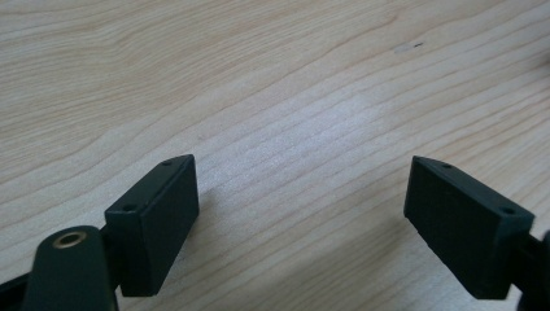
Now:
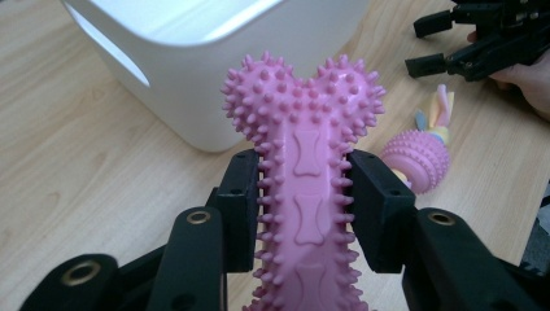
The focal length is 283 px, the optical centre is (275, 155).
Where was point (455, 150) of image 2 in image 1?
out of view
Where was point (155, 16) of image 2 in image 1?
out of view
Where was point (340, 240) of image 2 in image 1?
moved
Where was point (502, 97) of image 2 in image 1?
out of view
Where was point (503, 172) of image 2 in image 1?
out of view
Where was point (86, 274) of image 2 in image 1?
on the gripper
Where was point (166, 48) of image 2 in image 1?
out of view
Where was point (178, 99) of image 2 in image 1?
out of view
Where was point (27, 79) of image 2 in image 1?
out of view
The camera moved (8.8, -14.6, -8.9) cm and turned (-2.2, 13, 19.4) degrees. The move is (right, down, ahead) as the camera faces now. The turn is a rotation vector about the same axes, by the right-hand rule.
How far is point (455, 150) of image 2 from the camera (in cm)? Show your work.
Same point in image 1: out of view, so can't triangulate
Estimated depth ~ 29.9 cm
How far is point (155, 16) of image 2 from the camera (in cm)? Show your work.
Same point in image 1: out of view, so can't triangulate
Estimated depth ~ 30.0 cm
